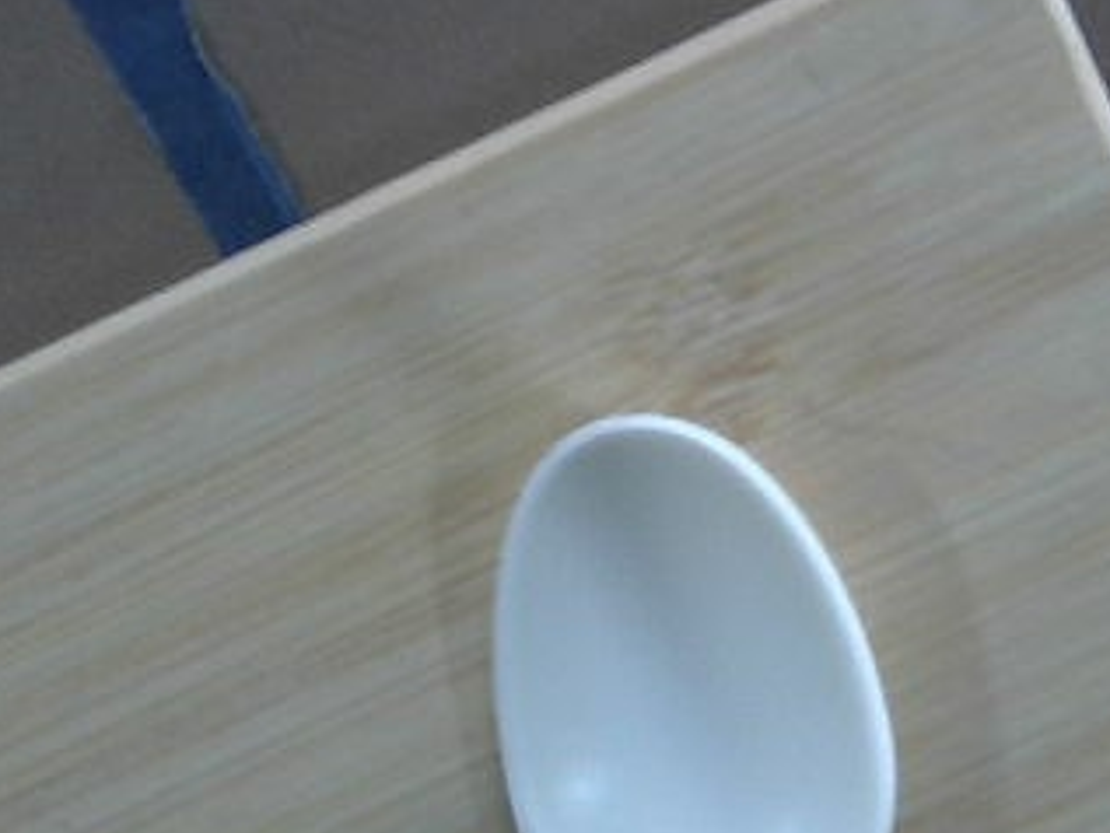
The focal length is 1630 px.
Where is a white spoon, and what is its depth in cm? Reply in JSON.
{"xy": [695, 733], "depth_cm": 14.4}
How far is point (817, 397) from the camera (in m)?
0.146
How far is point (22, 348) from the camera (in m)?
0.160
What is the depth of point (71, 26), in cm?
15.8
